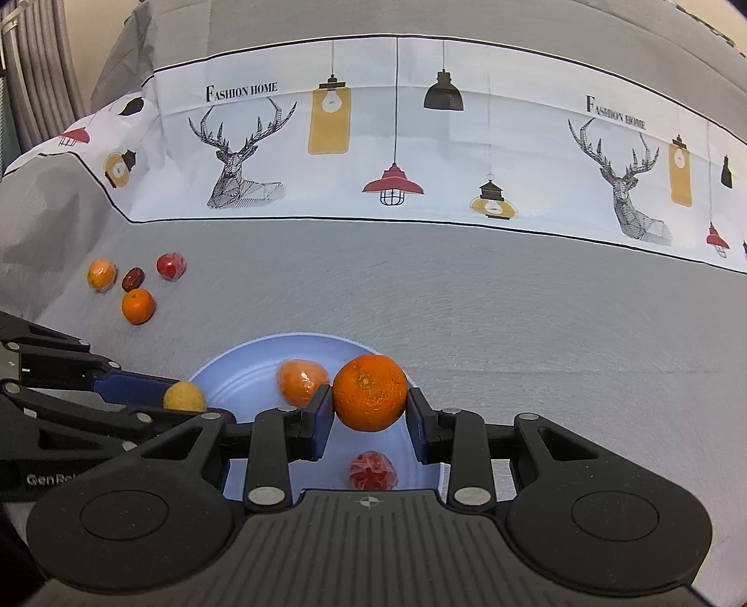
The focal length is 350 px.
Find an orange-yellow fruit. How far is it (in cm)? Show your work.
Location: (369, 388)
Edge pixels: (370, 354), (370, 431)
Apparent size = 431 - 354 = 77 px
Physical size ≈ 3.3 cm
Depth = focal length × physical size / apparent size = 350 × 3.3 / 77 = 15.0 cm
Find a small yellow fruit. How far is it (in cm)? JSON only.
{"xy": [182, 397], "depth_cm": 16.5}
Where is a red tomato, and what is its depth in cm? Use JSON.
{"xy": [372, 470], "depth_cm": 19.4}
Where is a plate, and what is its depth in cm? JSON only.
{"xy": [237, 382], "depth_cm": 26.3}
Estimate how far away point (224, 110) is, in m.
0.476
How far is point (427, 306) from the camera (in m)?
0.327
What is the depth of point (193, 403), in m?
0.167
